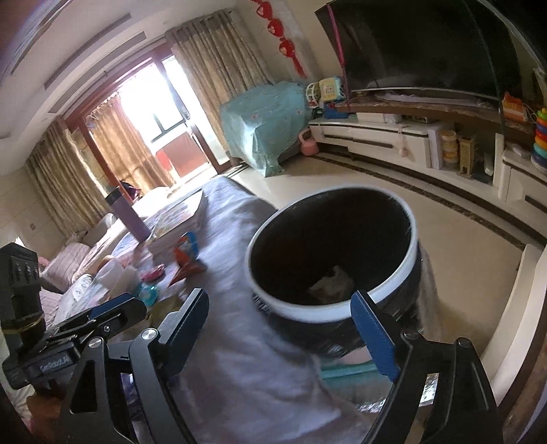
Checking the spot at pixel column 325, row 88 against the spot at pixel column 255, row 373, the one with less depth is the spot at pixel column 255, row 373.
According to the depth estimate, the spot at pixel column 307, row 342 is 15.9 cm from the camera.
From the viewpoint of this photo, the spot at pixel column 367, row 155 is 118.1 cm away.
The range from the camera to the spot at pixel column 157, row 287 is 31.5 cm.
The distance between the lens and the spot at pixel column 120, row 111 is 223.1 cm.
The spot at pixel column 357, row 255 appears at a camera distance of 29.7 cm.
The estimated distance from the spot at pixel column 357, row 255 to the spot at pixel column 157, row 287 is 33.3 cm.
